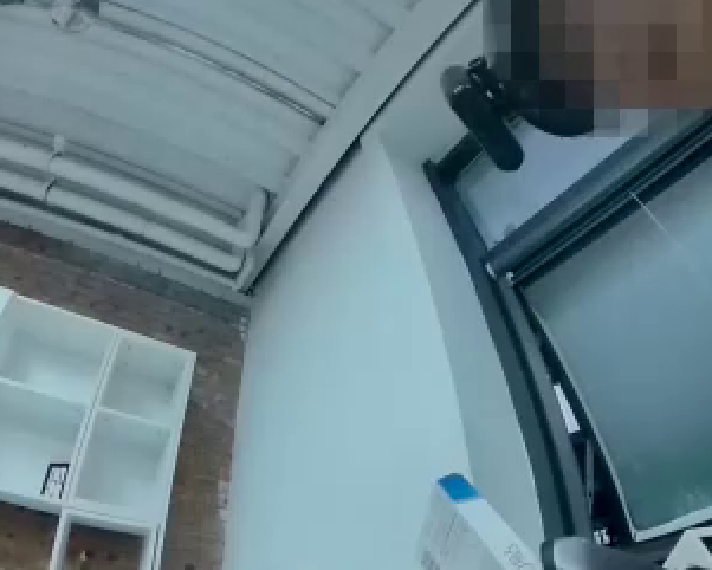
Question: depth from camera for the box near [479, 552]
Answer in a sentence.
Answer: In camera coordinates, the box near [479, 552] has a depth of 15.9 centimetres.

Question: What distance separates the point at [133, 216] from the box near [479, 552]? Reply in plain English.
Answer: Straight-line distance, the point at [133, 216] to the box near [479, 552]: 185.8 centimetres.

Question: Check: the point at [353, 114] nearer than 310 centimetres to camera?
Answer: yes

